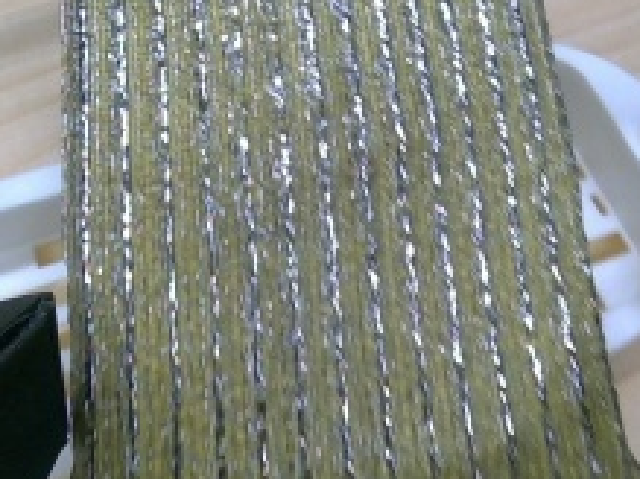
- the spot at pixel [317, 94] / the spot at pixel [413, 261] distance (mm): 31
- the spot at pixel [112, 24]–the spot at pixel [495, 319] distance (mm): 78
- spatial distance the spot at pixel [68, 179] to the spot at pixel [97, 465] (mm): 44
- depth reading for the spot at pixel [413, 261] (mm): 98
